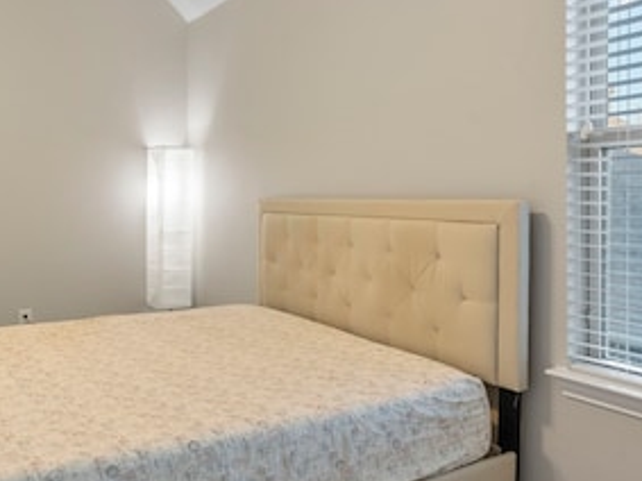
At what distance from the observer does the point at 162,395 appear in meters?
1.69

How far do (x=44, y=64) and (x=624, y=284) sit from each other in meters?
3.27

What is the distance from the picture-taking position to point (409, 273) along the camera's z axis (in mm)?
2389

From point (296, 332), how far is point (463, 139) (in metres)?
1.03

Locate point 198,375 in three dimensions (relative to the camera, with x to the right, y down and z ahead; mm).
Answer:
(-408, 430, 1907)

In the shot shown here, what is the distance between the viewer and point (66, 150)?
3.61m

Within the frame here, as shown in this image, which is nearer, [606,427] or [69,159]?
[606,427]

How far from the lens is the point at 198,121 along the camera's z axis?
13.0ft

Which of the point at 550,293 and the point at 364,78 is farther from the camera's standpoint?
the point at 364,78

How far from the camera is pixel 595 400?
2.04m

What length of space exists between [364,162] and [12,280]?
230 centimetres

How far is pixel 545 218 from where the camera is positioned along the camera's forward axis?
2124mm

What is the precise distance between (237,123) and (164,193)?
706 millimetres

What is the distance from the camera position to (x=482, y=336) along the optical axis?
84.2 inches

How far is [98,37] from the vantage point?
144 inches

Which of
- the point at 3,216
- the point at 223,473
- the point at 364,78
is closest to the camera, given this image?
the point at 223,473

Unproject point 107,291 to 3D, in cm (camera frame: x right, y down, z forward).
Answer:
(-146, 34, 385)

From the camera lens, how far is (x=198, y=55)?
3930 millimetres

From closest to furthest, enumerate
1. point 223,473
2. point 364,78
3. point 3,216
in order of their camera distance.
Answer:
point 223,473 < point 364,78 < point 3,216

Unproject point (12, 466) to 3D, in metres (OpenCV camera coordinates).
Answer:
(-0.67, 0.49, 1.21)

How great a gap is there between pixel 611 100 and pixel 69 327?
2.16 meters

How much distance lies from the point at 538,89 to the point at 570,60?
0.13 meters

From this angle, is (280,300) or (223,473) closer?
(223,473)
